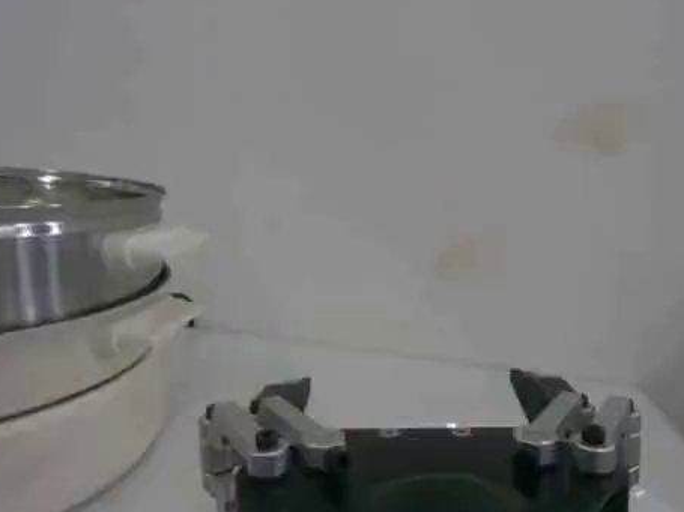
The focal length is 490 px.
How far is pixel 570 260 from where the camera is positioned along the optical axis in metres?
0.587

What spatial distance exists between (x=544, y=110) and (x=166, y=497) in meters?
0.545

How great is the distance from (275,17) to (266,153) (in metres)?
0.164

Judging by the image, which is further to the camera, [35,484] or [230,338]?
[230,338]

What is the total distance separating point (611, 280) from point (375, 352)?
0.319 meters

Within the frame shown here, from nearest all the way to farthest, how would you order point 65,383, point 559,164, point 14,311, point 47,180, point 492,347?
point 14,311 → point 65,383 → point 47,180 → point 559,164 → point 492,347

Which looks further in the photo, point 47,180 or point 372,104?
point 372,104

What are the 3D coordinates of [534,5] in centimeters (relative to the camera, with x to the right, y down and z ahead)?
(21.8, -28.4, 53.9)

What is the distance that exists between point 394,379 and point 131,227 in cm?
35.5

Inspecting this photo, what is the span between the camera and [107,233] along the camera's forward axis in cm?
34.3

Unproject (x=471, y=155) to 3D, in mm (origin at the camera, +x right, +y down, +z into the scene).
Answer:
(158, -122, 588)

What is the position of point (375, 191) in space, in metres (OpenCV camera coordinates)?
(0.043, -0.081, 0.624)

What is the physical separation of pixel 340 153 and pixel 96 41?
350 millimetres

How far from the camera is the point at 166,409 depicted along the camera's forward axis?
1.516 feet

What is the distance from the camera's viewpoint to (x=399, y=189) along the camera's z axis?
0.617m

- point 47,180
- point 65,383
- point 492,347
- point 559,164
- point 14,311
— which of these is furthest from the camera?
point 492,347

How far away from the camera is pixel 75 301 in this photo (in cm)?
33.1

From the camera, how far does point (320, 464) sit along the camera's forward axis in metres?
0.121

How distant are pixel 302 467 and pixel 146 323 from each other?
0.275 m

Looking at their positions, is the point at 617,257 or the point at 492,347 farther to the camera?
the point at 492,347

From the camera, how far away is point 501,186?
58.8cm

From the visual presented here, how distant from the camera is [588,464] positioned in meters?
0.115

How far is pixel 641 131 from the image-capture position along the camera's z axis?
539 mm
